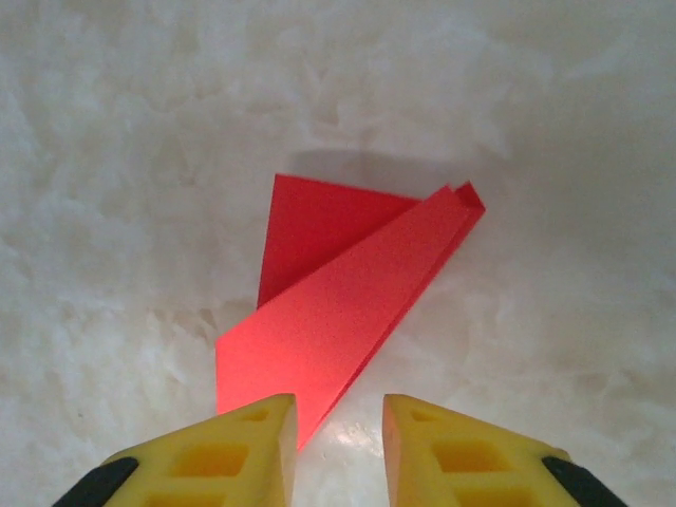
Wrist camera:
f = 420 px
Operator: I need to know: is the surface at (416, 409) nearer the camera than the surface at (322, 314) is?
A: Yes B: No
Robot: A: Yes
Operator: Guess how far the surface at (509, 266) is from the lens.
A: 10.2 cm B: 14.2 cm
Robot: B: 14.2 cm
Operator: Would you say the surface at (121, 144) or the surface at (483, 164) is farther from the camera?
A: the surface at (483, 164) B: the surface at (121, 144)
Robot: B: the surface at (121, 144)
Operator: Which one is more in the foreground, the surface at (270, 148) or the surface at (448, 23)?
A: the surface at (448, 23) B: the surface at (270, 148)
Robot: A: the surface at (448, 23)
Operator: Could you work out the distance between the surface at (483, 164) and the surface at (270, 148)?
A: 13.8 cm B: 9.5 cm
Robot: B: 9.5 cm
